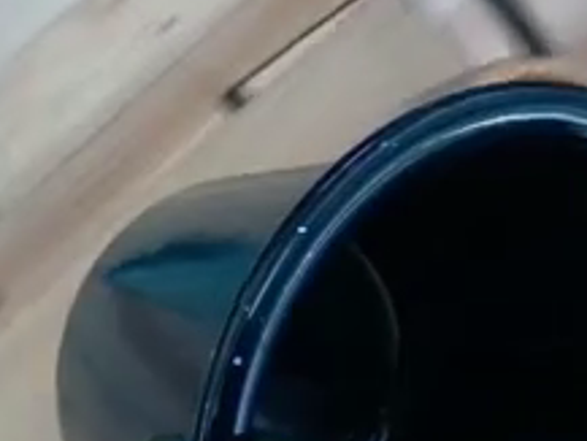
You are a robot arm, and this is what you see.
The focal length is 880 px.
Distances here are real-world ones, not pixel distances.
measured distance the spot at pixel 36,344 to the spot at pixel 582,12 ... 40.4 centimetres
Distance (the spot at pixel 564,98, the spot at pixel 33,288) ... 33.1 centimetres
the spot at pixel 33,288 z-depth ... 40.7 centimetres
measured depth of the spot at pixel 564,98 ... 12.0 centimetres
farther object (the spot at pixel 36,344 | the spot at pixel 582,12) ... the spot at pixel 582,12
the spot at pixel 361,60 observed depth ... 52.0 centimetres
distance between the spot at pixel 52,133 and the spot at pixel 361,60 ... 18.5 centimetres
